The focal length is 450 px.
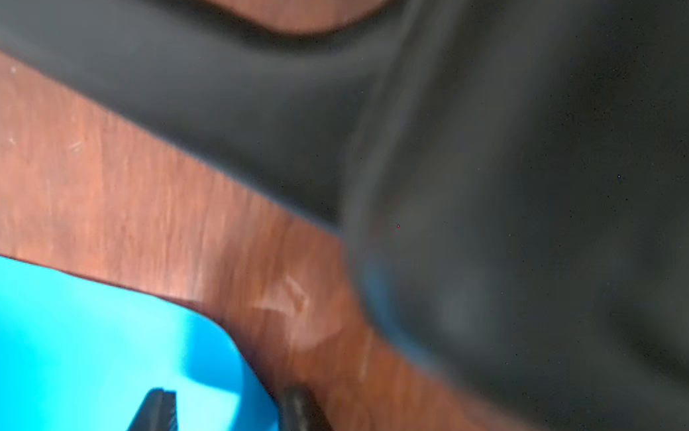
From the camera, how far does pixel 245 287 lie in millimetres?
95

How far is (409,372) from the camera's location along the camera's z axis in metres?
0.096

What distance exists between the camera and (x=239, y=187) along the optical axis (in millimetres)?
88

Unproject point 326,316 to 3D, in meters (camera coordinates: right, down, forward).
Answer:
(-0.005, 0.019, 0.094)

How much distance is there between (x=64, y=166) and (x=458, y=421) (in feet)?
0.315

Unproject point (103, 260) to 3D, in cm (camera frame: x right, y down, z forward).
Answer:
(-5.6, 1.0, 9.6)

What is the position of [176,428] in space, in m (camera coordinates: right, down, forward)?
(-0.037, 0.044, 0.097)

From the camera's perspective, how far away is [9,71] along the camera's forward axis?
0.279ft

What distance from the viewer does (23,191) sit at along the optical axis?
94mm

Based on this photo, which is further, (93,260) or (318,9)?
(93,260)

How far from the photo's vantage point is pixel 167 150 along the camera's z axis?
8.7 cm

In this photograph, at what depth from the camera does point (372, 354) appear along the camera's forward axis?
0.096 meters

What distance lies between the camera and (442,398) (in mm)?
97

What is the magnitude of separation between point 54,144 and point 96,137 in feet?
0.039

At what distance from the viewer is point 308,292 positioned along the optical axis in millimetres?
93

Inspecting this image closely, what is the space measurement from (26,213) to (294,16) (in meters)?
0.079
